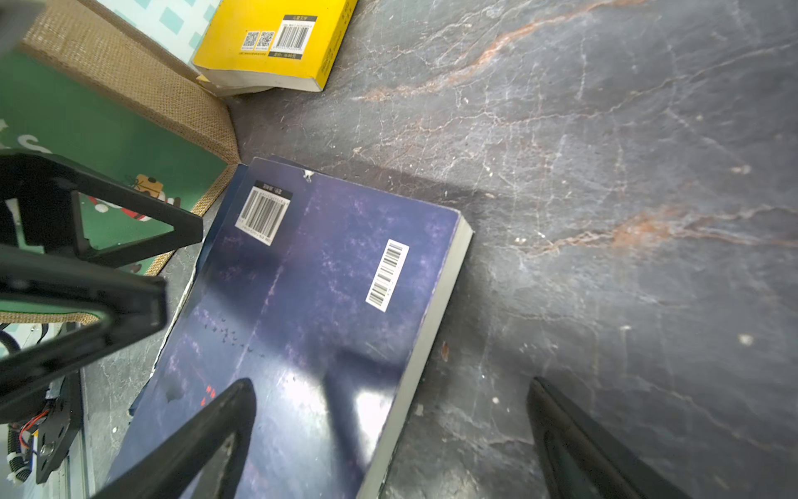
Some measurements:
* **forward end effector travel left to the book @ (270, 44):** 21.6 centimetres
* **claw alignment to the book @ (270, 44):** 10.5 centimetres left, 12.1 centimetres up
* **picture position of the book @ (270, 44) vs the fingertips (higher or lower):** higher
